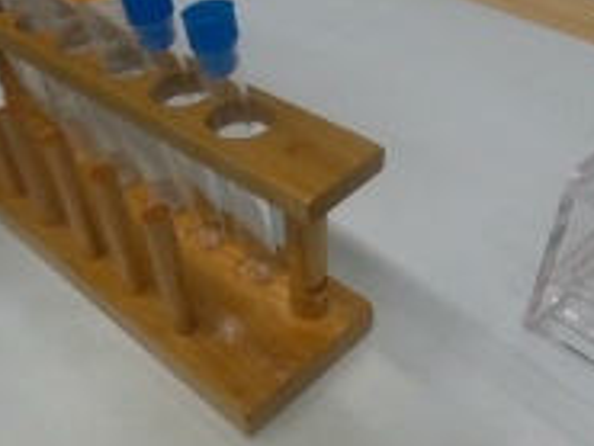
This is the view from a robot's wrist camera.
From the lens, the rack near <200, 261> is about 28.2 cm away.
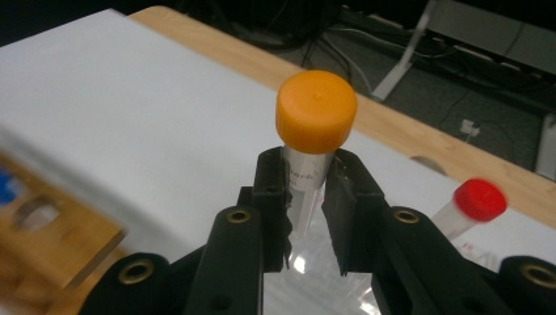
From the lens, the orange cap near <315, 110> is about 5.8 cm away.
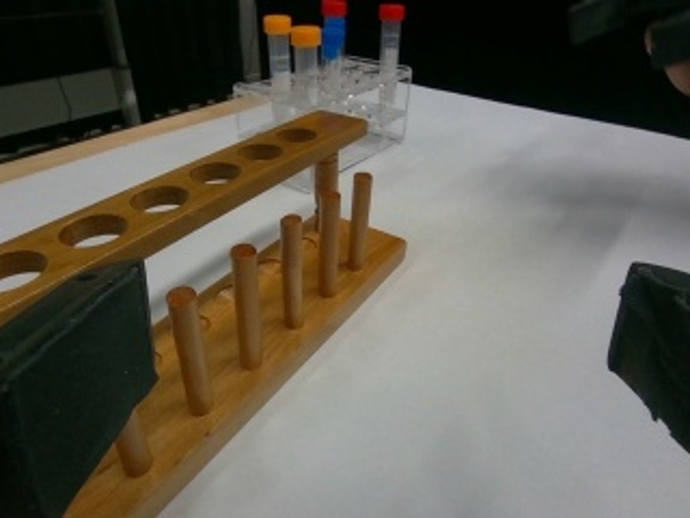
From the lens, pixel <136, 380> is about 8.0 cm away.
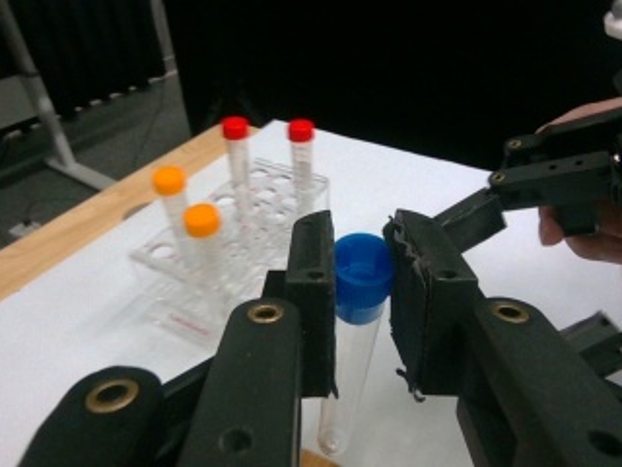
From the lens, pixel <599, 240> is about 20.4 cm away.
